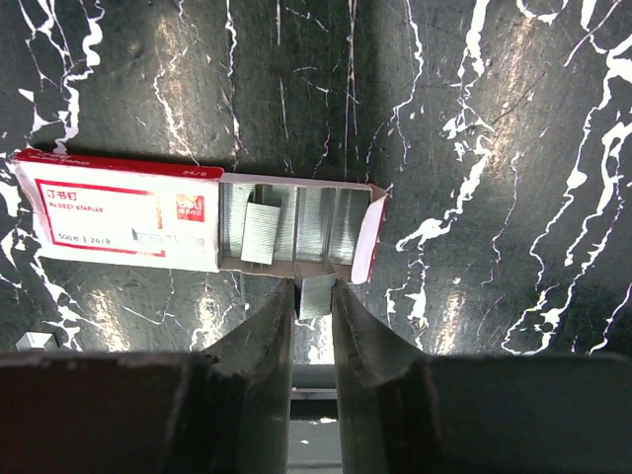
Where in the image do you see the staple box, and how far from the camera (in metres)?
(118, 217), 0.137 metres

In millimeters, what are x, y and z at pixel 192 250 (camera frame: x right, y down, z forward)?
(-48, 3, 145)

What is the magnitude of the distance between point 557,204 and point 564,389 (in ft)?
0.462

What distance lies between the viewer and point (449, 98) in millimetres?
129

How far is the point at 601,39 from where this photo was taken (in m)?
0.121

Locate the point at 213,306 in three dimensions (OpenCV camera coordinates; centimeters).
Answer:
(-4.8, 2.9, 17.4)

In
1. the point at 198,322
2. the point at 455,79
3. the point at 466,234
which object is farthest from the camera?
the point at 198,322

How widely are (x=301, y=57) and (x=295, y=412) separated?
18.0 cm

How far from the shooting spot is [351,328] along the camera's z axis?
0.333ft

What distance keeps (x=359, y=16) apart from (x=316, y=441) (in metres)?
0.217

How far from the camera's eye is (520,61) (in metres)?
0.123

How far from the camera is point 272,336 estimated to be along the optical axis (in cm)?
9.6

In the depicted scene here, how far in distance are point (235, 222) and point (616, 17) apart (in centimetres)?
13.9

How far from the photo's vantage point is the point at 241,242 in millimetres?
148

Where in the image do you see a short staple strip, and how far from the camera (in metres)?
[318,294], 0.142 metres

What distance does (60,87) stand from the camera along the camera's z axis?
0.125 m

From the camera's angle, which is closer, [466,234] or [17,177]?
[17,177]

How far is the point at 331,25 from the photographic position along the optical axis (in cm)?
11.7

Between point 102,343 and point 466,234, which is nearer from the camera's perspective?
point 466,234
